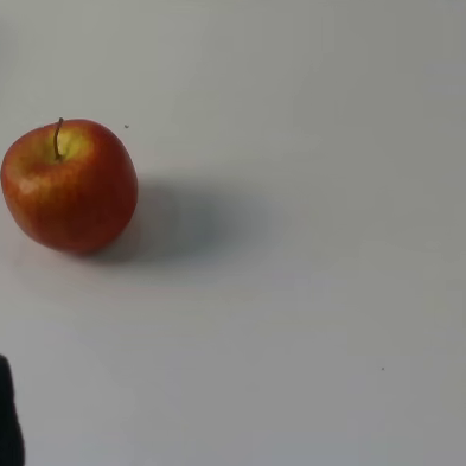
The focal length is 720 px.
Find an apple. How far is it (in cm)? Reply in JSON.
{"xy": [66, 173], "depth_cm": 41.9}
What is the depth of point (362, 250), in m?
0.467
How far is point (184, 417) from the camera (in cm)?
39.8
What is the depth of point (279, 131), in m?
0.537
